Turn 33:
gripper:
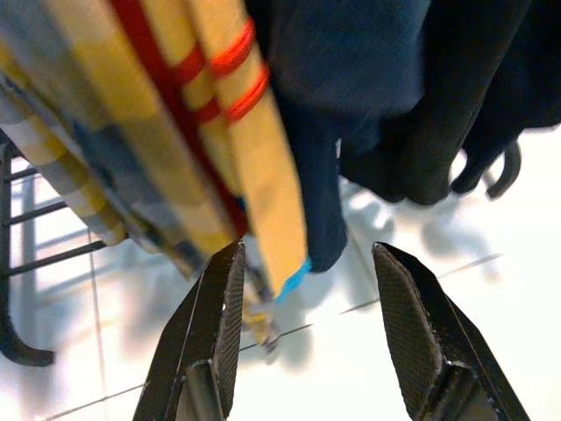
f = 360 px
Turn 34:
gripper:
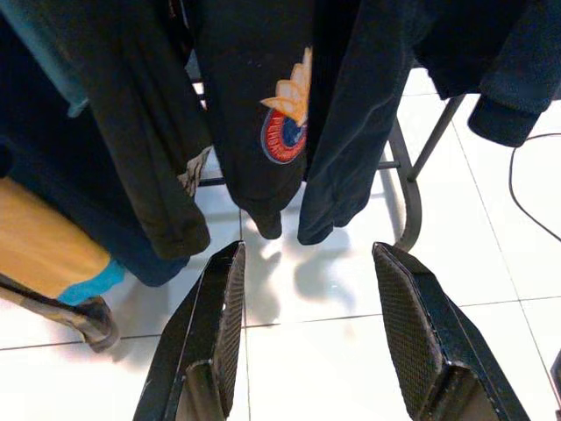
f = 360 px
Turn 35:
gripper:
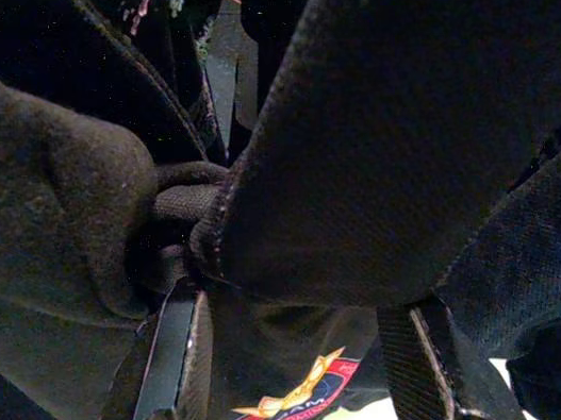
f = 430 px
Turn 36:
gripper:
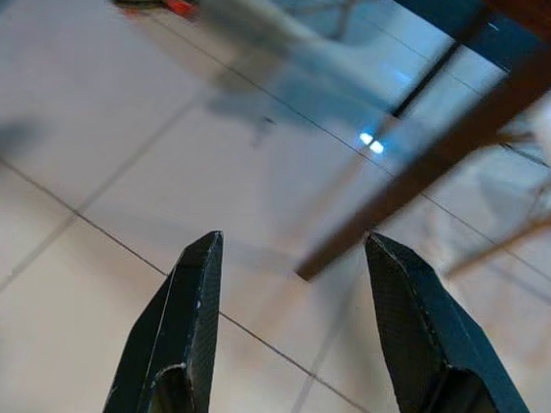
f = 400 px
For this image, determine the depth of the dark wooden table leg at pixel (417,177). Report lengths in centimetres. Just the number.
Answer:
46.4
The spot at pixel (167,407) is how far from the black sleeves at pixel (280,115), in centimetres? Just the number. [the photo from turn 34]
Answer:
17.7
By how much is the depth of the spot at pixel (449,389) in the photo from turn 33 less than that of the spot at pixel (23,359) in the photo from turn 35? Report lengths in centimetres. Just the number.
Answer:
4.7
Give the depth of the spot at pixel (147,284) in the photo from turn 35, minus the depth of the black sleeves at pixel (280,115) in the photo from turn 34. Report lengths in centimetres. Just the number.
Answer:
-11.9
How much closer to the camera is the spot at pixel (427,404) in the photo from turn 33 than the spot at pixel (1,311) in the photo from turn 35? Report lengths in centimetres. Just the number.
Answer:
2.5
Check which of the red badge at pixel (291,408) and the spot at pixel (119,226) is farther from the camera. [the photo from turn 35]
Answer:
red badge at pixel (291,408)
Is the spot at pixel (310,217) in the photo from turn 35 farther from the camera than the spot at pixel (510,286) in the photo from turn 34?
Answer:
no
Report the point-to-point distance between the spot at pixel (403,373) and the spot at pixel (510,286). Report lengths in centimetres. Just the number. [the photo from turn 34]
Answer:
78.8
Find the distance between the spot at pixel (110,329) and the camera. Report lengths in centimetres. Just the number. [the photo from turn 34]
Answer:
60.8
